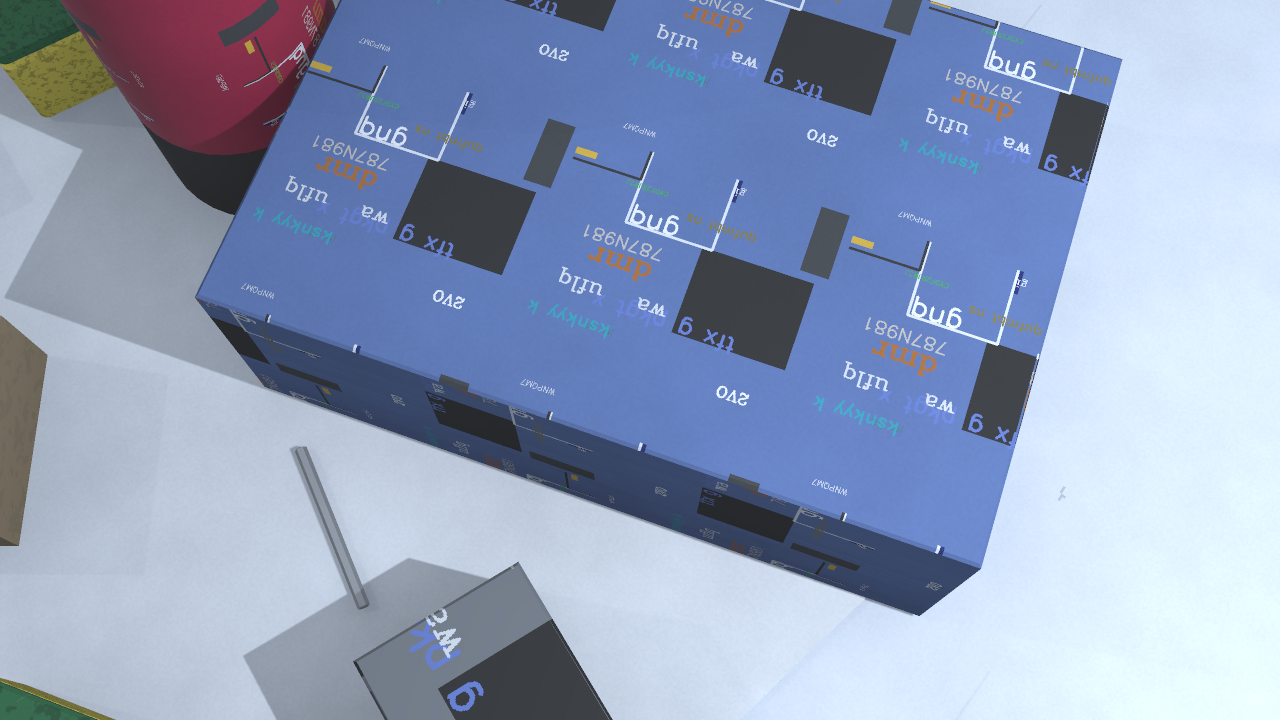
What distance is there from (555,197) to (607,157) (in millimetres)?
16

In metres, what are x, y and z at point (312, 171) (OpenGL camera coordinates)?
(-0.078, 0.045, -0.340)

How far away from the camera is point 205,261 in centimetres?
40.7

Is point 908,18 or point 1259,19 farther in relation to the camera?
point 1259,19

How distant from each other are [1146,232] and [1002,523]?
10.0 centimetres

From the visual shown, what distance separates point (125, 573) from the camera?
1.241 feet

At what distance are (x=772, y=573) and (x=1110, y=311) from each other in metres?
0.125

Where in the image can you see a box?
(683, 258)

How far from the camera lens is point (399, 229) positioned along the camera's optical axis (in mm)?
335

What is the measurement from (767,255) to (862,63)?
0.187ft

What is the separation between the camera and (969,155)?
1.125 feet

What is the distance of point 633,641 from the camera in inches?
14.73

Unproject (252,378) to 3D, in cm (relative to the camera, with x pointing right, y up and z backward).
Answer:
(-10.8, -0.5, -39.6)

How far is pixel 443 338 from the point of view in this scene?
0.326 m

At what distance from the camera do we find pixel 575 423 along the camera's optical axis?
320 mm

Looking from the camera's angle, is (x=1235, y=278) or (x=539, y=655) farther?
(x=1235, y=278)

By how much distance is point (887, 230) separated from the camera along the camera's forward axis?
1.104 feet
